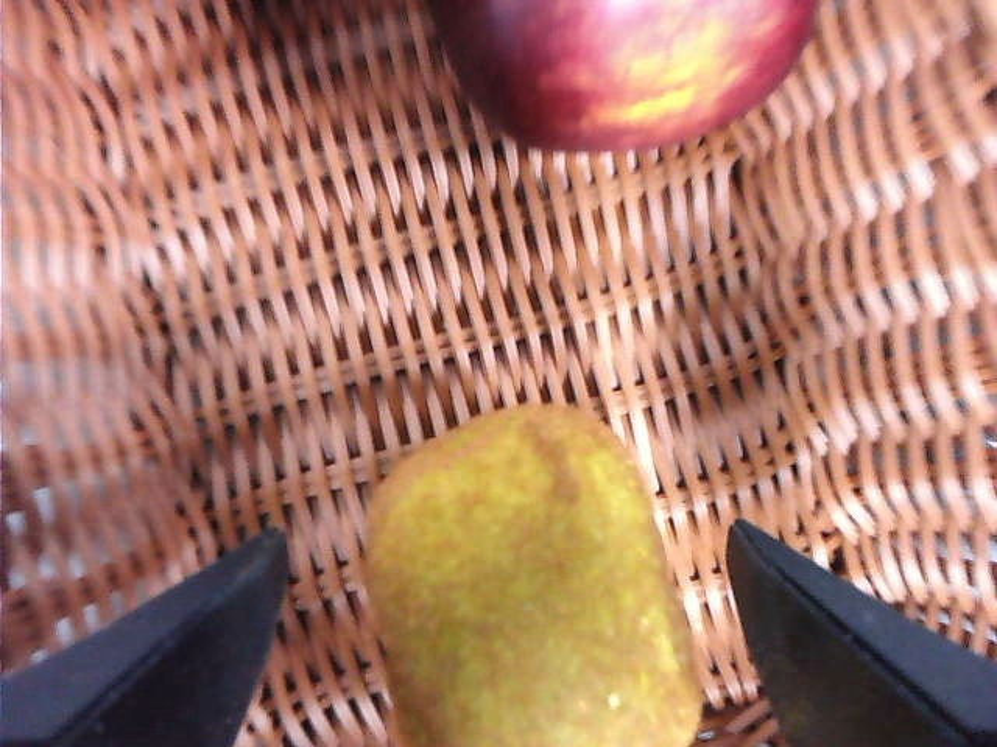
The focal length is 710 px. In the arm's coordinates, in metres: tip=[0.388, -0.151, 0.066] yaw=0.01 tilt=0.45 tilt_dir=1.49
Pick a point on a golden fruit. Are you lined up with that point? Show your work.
Golden fruit: pixel (530, 609)
Where the gripper would land: (515, 544)
Offset right in the image ≈ 0.002 m
Offset up in the image ≈ -0.007 m
Image right, in the arm's axes = (cos(yaw), sin(yaw)) = (cos(0.01), sin(0.01)) = (1.000, 0.010)
Image up, in the arm's axes = (-sin(yaw), cos(yaw)) = (-0.010, 1.000)
Move = offset right × image right + offset up × image up = 0.002 × (1.000, 0.010) + (-0.007) × (-0.010, 1.000) = (0.002, -0.007) m
New position = tip + move = (0.388, -0.151) + (0.002, -0.007) = (0.390, -0.158) m
Distance to move = √(0.002² + (-0.007)²) = 0.007 m
Lined up (within 0.02 m)? 0.007 < 0.02, so yes
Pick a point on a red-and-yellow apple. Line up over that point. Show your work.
Red-and-yellow apple: pixel (623, 53)
Where the gripper would land: (515, 544)
Offset right in the image ≈ 0.016 m
Offset up in the image ≈ 0.076 m
Image right, in the arm's axes = (cos(yaw), sin(yaw)) = (cos(0.01), sin(0.01)) = (1.000, 0.010)
Image up, in the arm's axes = (-sin(yaw), cos(yaw)) = (-0.010, 1.000)
Move = offset right × image right + offset up × image up = 0.016 × (1.000, 0.010) + 0.076 × (-0.010, 1.000) = (0.015, 0.076) m
New position = tip + move = (0.388, -0.151) + (0.015, 0.076) = (0.403, -0.075) m
Distance to move = √(0.015² + 0.076²) = 0.077 m
Lined up before moving (within 0.02 m)? 0.077 ≥ 0.02, so no
